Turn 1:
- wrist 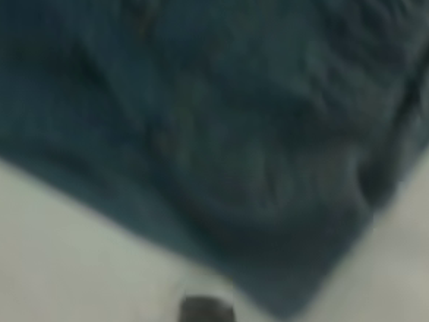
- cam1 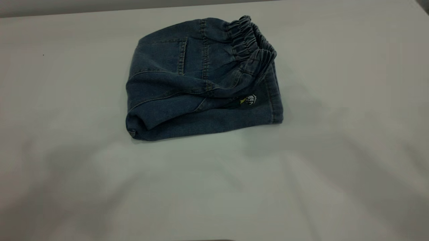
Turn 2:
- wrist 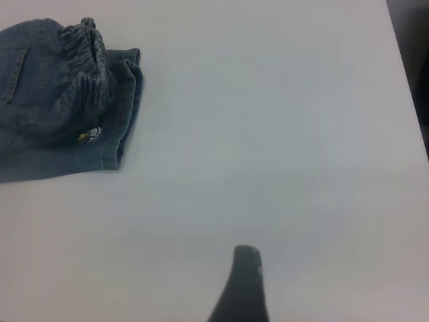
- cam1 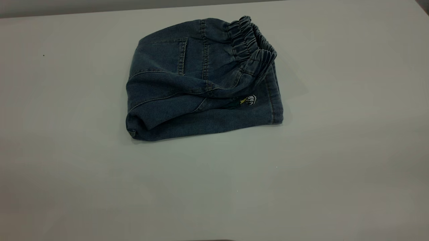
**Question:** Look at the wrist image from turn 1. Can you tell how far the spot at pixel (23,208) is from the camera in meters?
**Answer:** approx. 0.501 metres

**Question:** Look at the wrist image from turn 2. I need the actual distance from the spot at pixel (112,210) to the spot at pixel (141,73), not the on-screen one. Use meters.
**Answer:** approx. 0.203 metres

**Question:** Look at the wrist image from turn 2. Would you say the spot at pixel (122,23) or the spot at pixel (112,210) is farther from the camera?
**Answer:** the spot at pixel (122,23)

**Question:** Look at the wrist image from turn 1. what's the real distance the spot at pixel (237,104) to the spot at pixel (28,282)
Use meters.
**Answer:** approx. 0.155 metres

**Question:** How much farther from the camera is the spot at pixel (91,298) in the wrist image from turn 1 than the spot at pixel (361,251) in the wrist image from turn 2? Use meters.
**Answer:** 0.081 metres

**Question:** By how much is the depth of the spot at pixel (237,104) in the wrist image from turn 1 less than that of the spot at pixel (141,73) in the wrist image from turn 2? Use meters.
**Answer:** 0.088 metres

